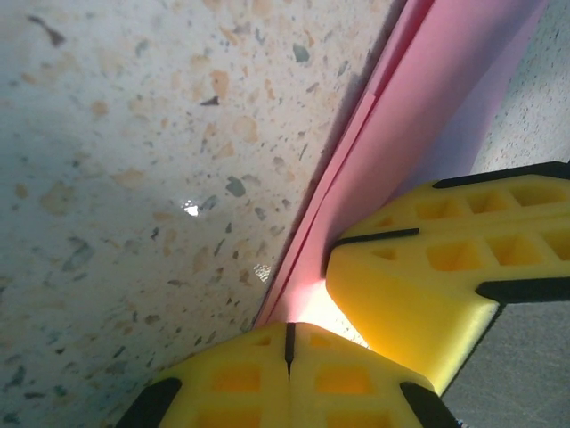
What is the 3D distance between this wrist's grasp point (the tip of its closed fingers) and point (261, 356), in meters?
0.024

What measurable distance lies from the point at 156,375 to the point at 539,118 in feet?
0.801

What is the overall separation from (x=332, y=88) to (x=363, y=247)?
0.038 metres

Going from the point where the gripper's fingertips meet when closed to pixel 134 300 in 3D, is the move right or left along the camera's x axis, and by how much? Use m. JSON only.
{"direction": "left", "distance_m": 0.026}

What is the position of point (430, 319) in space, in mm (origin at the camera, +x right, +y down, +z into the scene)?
(30, 22, 70)

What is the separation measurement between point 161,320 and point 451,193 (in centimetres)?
8.1

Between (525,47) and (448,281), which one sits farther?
(525,47)

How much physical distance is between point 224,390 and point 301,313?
0.111 ft

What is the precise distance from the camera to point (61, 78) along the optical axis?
39 mm

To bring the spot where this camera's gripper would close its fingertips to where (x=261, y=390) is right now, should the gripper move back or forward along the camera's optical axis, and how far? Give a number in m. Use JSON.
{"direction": "back", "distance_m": 0.034}

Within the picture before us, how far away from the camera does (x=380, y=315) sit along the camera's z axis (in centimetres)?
8.1

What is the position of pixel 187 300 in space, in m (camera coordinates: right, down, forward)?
(-0.019, 0.017, 0.066)

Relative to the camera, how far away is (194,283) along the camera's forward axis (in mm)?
66

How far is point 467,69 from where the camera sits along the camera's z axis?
0.110m

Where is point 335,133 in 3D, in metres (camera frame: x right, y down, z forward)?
(0.011, -0.018, 0.077)

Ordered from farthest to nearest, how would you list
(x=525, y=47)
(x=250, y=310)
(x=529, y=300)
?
(x=525, y=47) > (x=250, y=310) > (x=529, y=300)

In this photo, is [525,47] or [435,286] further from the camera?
[525,47]

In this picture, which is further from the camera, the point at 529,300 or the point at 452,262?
the point at 452,262

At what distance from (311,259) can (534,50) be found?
0.146 metres

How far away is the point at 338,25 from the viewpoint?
0.065 m

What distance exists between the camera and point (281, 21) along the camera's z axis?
56 mm

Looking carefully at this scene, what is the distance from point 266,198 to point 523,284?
5.1 cm

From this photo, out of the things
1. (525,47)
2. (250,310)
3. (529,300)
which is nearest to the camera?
(529,300)

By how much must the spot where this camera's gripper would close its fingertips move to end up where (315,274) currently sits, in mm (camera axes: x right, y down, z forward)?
(7, -18, 0)

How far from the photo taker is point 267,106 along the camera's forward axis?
0.201 ft

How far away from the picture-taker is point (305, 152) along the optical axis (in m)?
0.073

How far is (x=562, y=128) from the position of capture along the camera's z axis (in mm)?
273
